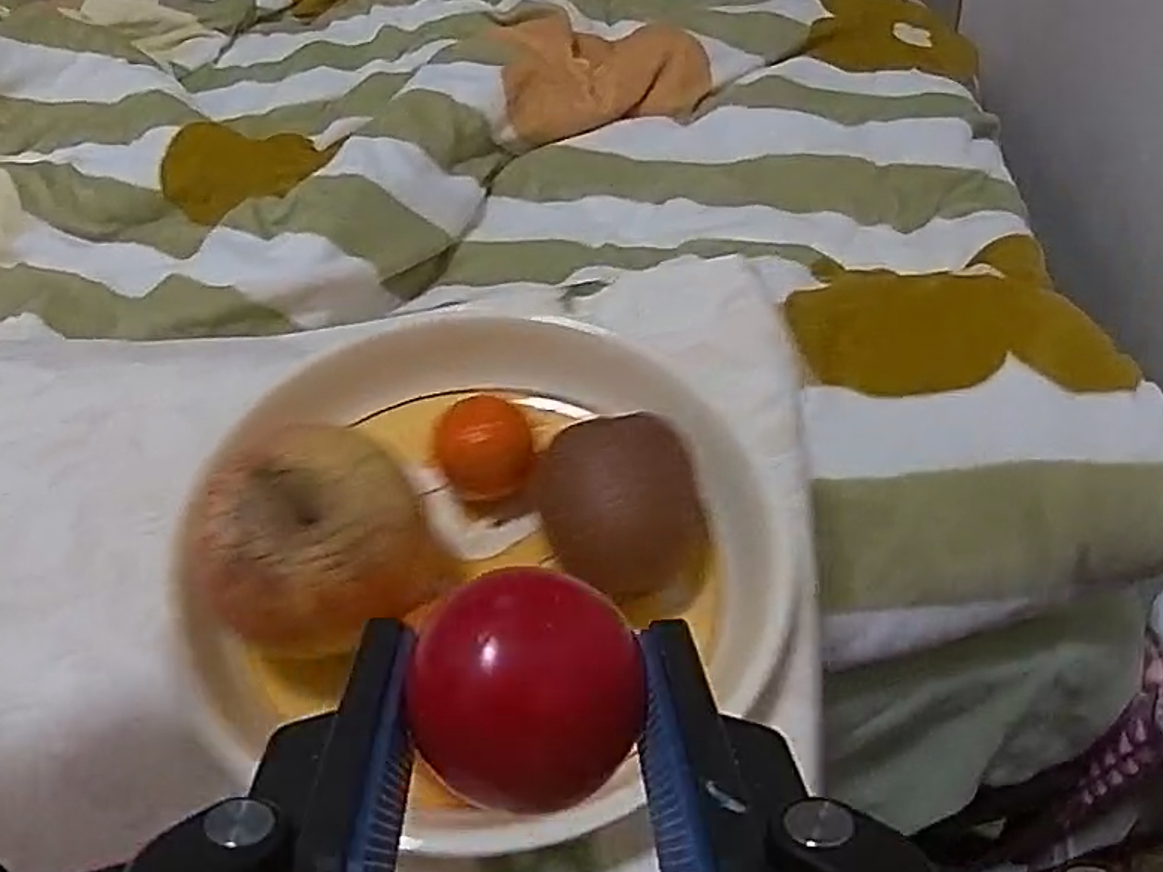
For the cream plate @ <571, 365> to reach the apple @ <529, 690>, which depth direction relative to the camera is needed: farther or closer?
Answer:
closer
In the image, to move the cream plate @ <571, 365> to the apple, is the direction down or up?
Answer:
down
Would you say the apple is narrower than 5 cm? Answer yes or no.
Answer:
Yes
